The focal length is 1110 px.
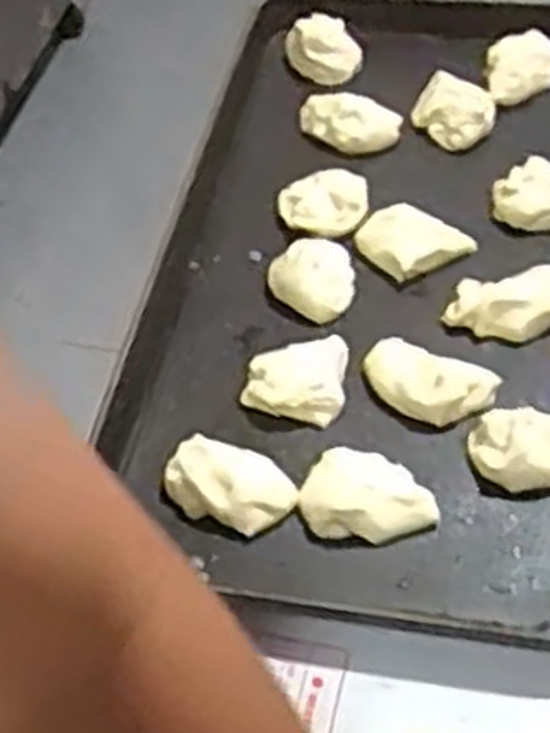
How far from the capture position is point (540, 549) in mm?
654

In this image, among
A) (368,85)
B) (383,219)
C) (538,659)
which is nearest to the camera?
(538,659)

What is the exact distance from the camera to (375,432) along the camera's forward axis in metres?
0.72

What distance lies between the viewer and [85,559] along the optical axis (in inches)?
10.15

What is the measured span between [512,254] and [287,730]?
23.45 inches

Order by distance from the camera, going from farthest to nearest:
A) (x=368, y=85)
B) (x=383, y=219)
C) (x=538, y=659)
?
(x=368, y=85), (x=383, y=219), (x=538, y=659)

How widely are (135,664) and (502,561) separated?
42.6cm

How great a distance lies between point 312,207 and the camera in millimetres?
857

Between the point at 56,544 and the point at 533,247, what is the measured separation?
0.65m

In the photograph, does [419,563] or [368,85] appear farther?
[368,85]

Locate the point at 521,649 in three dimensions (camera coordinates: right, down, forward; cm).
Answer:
(13.7, 15.7, 60.5)

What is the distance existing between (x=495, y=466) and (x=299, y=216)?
27.9cm

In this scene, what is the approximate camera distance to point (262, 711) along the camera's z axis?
28.8 cm

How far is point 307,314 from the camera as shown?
0.80 meters

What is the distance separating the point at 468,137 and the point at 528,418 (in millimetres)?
323

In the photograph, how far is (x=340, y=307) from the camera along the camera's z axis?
0.80 meters

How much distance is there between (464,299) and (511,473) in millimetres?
155

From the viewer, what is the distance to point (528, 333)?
771 mm

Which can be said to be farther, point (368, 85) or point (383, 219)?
point (368, 85)

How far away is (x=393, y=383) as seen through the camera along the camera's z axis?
28.57 inches

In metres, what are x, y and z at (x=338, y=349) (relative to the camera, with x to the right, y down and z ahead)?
(0.042, -0.010, 0.748)

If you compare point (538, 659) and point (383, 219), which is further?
point (383, 219)

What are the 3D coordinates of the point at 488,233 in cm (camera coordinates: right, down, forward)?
(15.9, -9.7, 85.0)
